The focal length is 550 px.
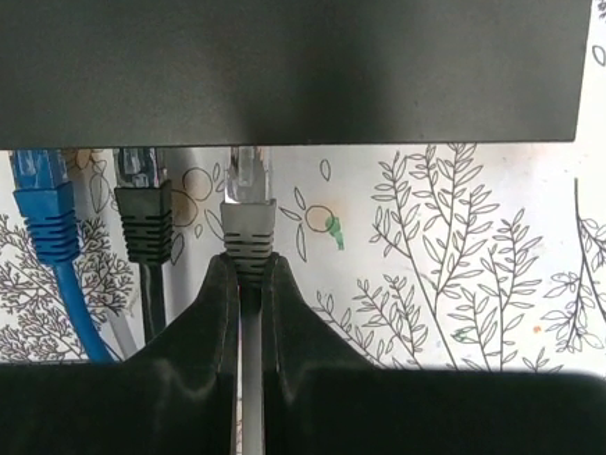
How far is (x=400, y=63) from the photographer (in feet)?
0.369

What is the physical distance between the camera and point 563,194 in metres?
0.152

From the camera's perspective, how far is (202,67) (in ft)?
0.375

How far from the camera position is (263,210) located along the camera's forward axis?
133 millimetres

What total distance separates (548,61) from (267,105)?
0.058 m

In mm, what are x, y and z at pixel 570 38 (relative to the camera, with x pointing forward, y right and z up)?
(110, 53, 38)

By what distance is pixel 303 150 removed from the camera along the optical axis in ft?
0.495

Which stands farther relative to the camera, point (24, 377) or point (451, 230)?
point (451, 230)

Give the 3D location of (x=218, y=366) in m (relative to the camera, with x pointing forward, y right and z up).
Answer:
(0.076, -0.012, -0.019)

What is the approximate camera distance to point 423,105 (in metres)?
0.116

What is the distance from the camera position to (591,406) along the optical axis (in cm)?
3.5

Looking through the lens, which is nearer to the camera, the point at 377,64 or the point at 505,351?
the point at 377,64

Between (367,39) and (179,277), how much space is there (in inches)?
3.66

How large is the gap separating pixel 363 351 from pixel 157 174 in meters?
0.084

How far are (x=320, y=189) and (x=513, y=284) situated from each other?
62 mm

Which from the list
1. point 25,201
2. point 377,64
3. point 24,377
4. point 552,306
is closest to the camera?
point 24,377

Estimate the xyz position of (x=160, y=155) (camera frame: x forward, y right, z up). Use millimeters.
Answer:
(139, -37, 19)

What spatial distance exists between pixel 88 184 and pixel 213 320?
3.28 inches

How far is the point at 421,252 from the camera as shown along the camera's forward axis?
0.160 metres

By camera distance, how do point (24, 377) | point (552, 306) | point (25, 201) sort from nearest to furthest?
point (24, 377), point (25, 201), point (552, 306)

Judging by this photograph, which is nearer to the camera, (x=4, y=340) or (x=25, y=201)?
(x=25, y=201)

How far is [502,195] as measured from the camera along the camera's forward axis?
0.501 ft
